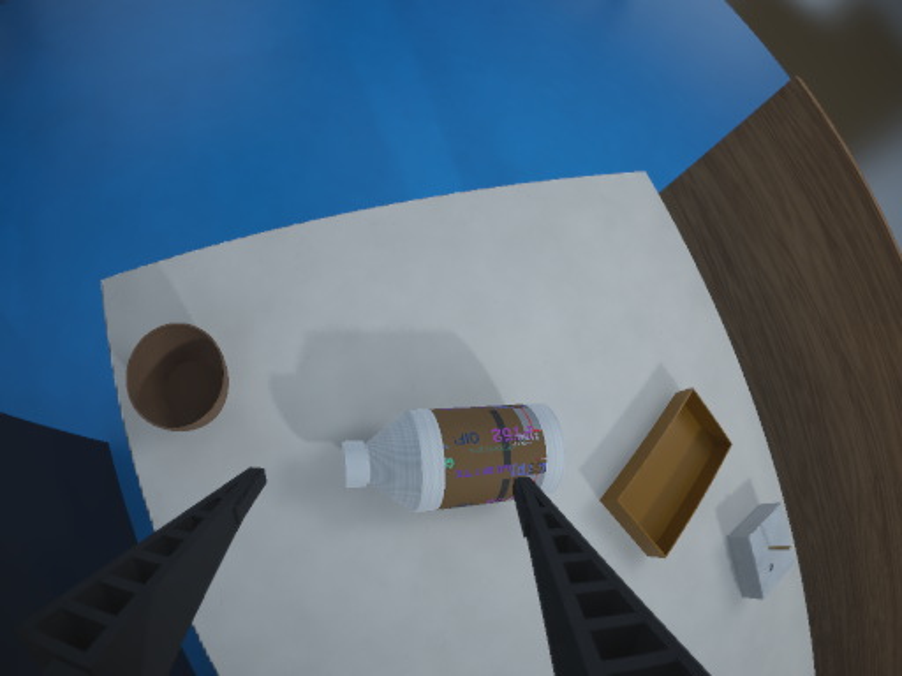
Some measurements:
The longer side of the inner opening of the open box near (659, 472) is 140 millimeters.
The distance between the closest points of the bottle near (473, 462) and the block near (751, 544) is 252 millimeters.
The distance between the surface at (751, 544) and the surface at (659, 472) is 139 millimeters.
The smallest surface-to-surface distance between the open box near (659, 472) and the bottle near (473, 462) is 72 millimeters.
